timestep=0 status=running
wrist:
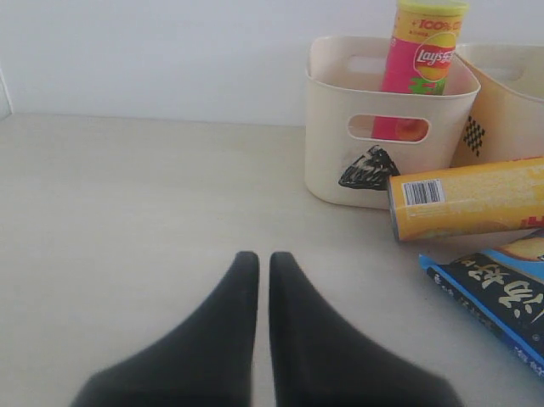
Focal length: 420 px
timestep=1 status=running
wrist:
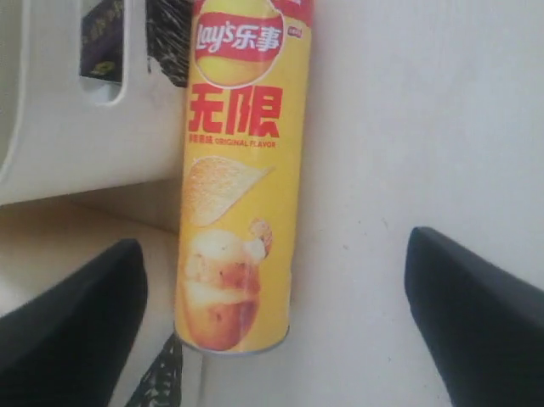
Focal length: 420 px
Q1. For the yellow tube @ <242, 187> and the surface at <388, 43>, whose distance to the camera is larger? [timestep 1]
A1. surface at <388, 43>

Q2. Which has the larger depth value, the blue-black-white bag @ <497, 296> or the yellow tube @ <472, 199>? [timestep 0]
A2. yellow tube

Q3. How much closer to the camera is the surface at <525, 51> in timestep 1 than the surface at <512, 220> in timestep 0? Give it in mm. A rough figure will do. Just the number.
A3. 155

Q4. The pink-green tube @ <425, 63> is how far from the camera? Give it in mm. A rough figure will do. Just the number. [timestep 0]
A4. 430

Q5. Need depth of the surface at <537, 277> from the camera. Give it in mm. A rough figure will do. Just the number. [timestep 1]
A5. 198

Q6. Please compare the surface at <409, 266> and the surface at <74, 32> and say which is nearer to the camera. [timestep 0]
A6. surface at <409, 266>

